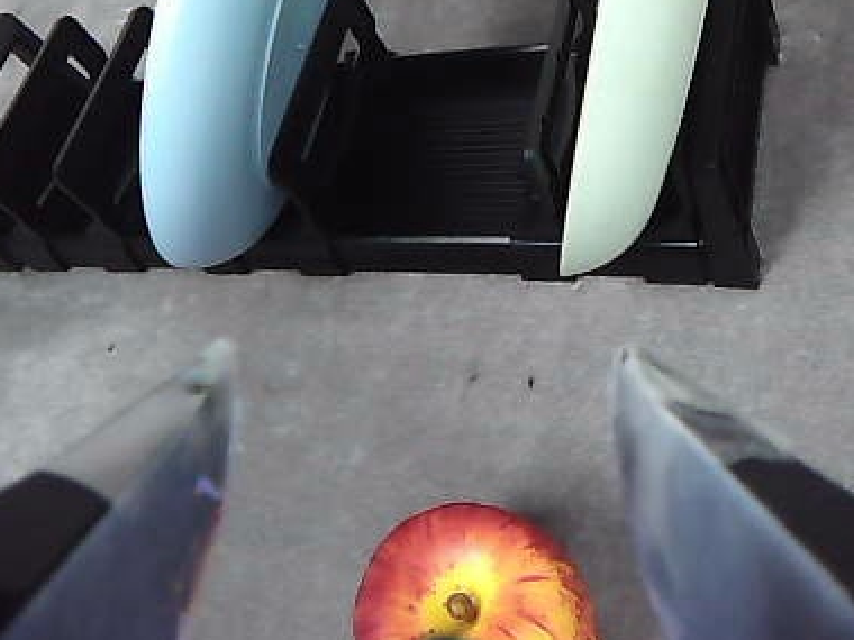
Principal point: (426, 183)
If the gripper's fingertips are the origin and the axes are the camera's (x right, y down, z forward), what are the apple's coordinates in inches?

(0.5, 3.5, 6.4)

